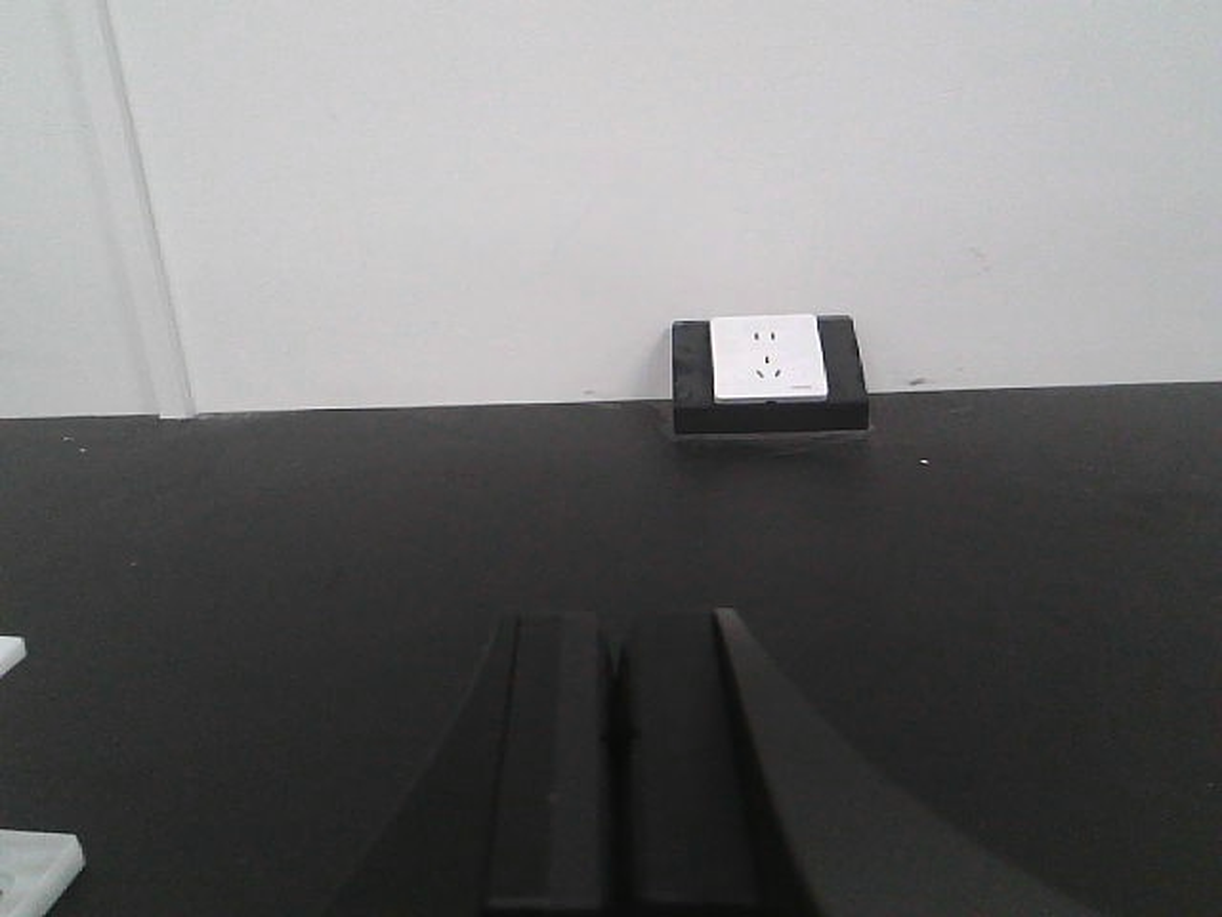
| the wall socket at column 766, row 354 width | 3.3in |
